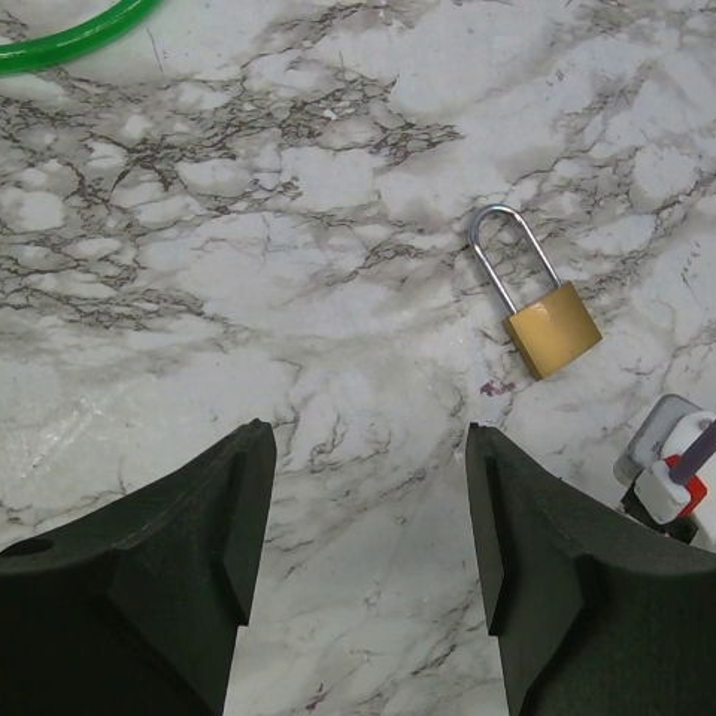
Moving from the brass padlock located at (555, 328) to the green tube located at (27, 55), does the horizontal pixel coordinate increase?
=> no
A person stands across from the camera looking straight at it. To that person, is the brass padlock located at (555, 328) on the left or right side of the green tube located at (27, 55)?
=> left
